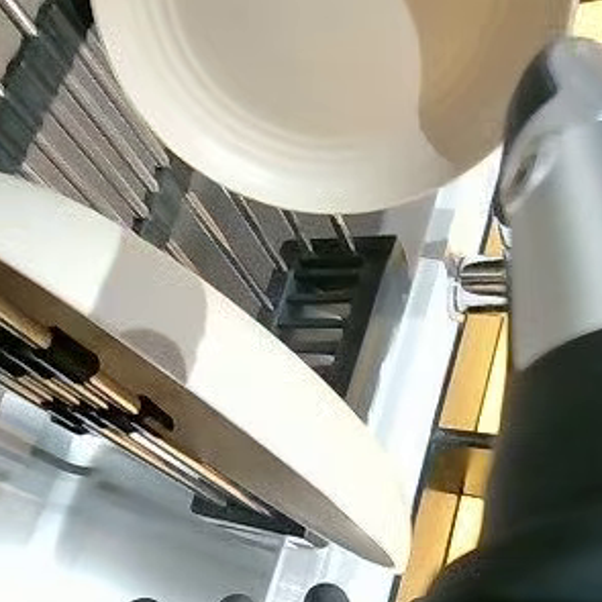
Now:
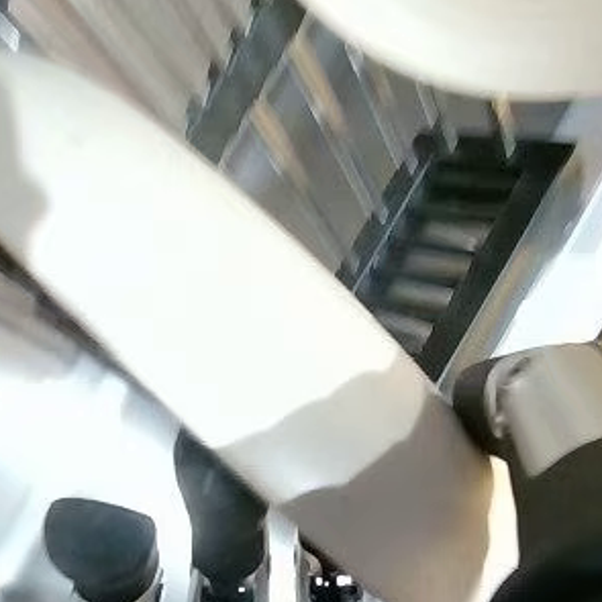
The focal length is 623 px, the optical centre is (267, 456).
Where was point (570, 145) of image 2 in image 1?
[393, 237]
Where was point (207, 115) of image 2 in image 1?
hidden
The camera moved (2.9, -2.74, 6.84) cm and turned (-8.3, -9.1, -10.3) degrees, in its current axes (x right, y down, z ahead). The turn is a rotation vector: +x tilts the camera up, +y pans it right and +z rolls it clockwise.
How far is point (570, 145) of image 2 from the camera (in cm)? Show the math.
In image 1: (393, 237)
Lens distortion: small
Corrected for the turn = (393, 237) rotated by (8.3, 9.1, 10.3) degrees = (563, 154)
Parallax in y = 154 - 145 = 9 px, too small to triangulate
Depth ≈ 30.0 cm
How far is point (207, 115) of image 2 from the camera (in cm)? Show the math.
In image 1: hidden, so can't triangulate
Depth ≈ 23.6 cm
